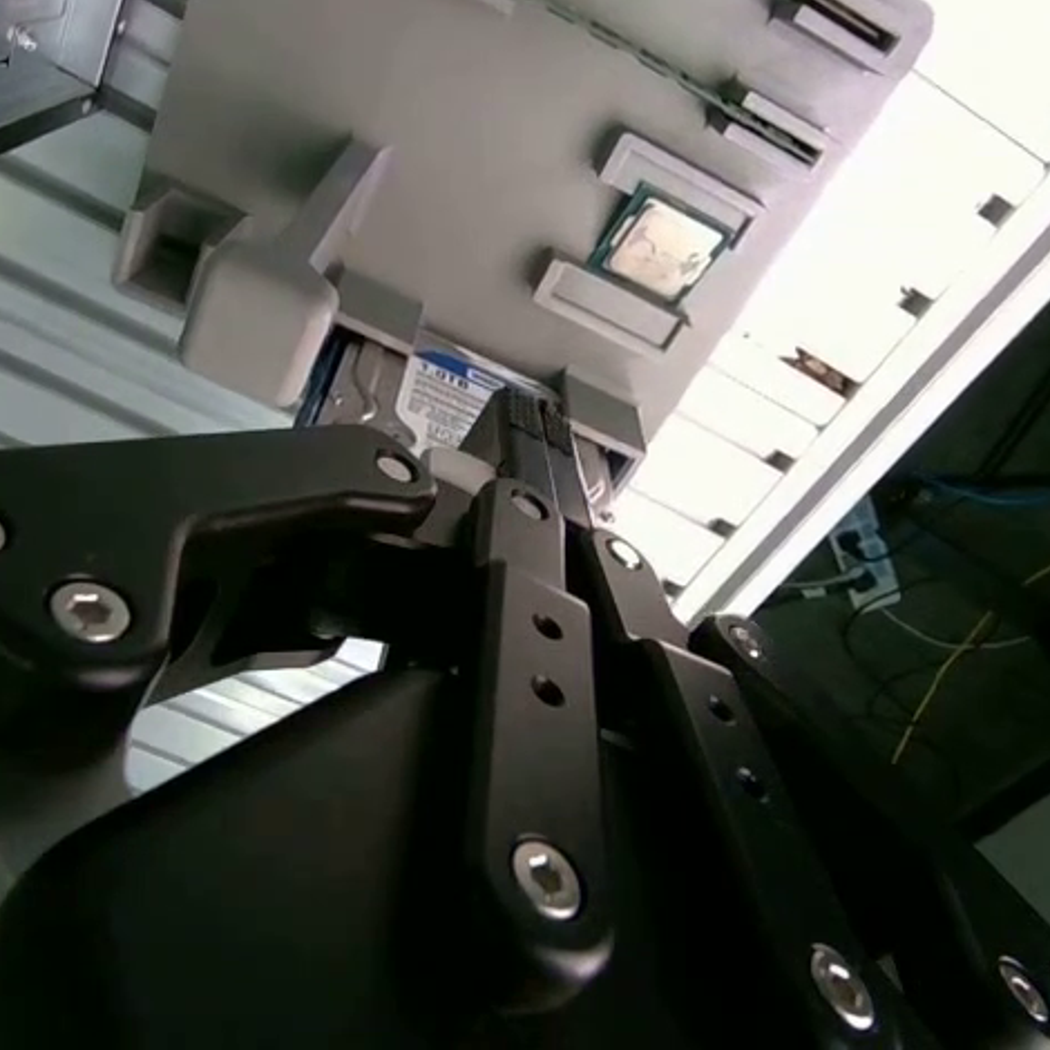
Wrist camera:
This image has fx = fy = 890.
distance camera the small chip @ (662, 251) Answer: Close to 30.8 centimeters.
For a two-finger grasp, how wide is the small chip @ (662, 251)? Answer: Around 3.3 centimeters, I'd say.
